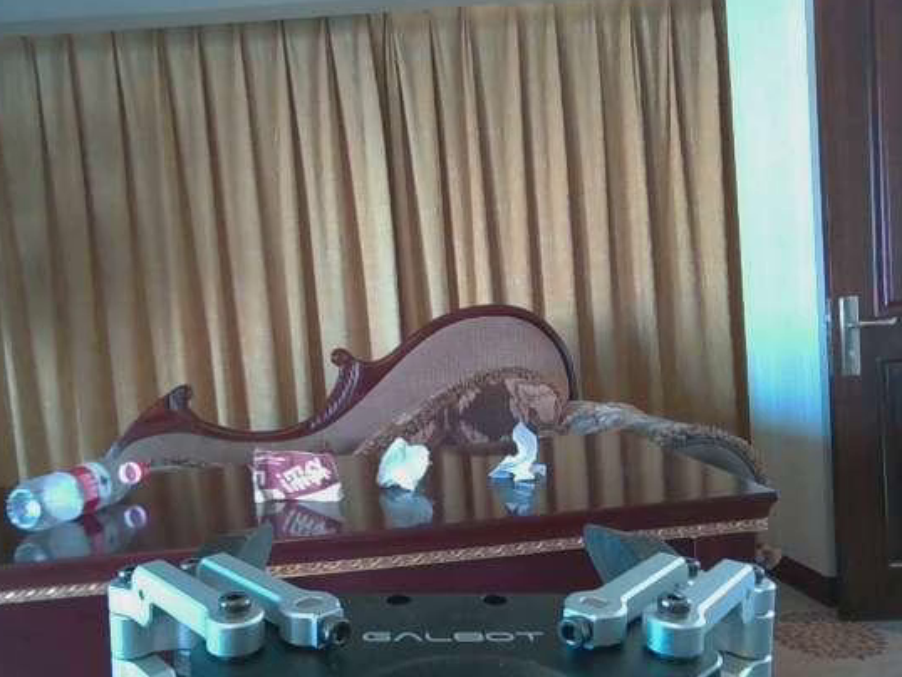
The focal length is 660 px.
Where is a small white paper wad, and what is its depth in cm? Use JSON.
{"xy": [403, 465], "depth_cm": 84.0}
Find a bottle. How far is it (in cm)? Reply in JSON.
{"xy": [57, 498], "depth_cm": 79.6}
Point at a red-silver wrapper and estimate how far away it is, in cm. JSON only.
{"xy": [284, 475], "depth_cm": 82.1}
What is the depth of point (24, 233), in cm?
271.9
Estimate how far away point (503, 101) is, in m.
2.807
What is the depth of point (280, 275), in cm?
278.2
